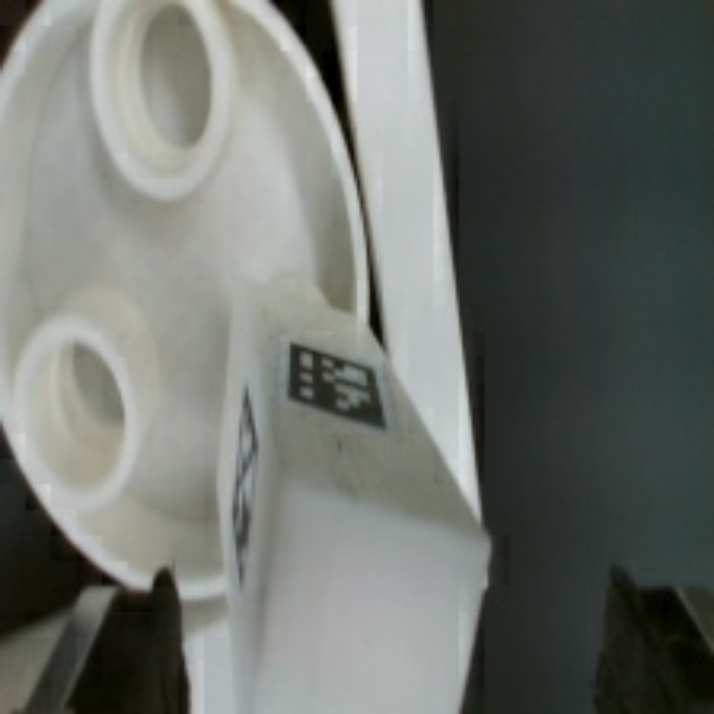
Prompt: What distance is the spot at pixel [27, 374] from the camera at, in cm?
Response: 13.5 cm

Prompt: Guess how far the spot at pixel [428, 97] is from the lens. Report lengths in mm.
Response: 131 mm

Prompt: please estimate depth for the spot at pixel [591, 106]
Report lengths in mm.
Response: 165 mm

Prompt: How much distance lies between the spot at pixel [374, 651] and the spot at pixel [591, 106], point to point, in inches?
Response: 5.1 in

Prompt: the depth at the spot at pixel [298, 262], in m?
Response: 0.152 m

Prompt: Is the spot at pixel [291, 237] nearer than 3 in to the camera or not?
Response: no

